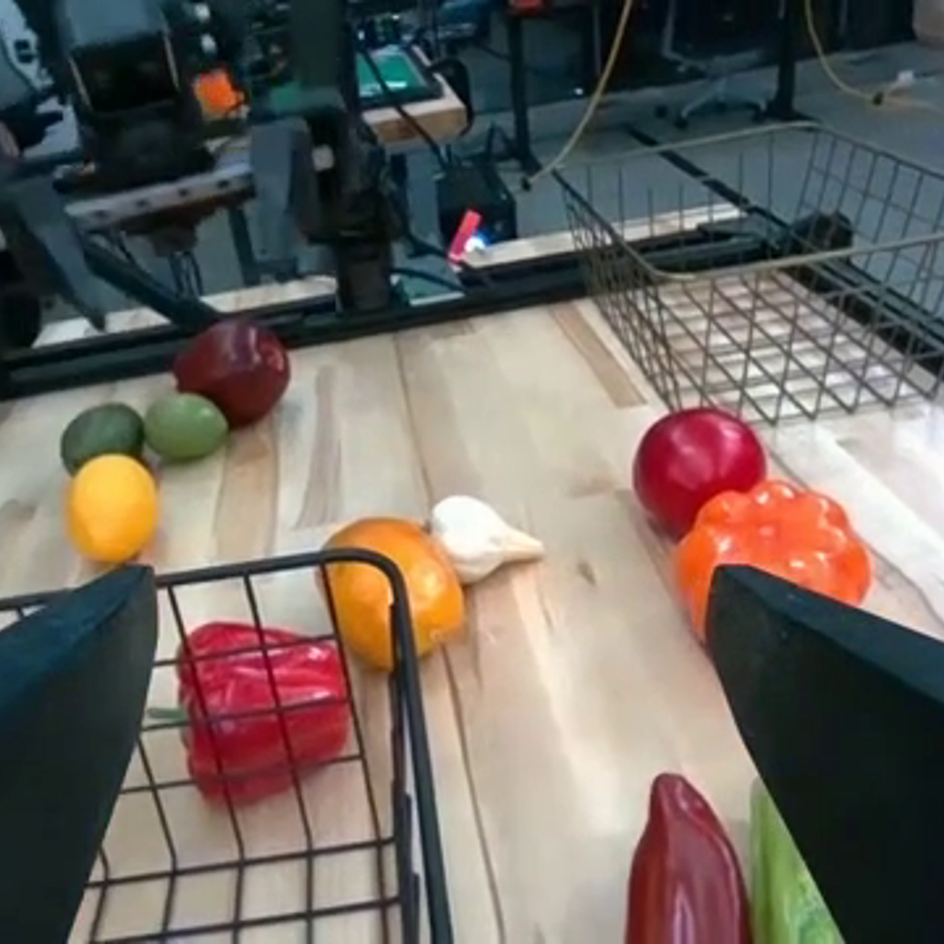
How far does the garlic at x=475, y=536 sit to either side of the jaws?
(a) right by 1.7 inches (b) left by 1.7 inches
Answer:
(a) right by 1.7 inches
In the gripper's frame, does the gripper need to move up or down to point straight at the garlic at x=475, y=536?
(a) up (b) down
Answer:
(b) down
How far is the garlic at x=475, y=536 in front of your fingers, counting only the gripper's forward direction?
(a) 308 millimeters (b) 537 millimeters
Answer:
(a) 308 millimeters
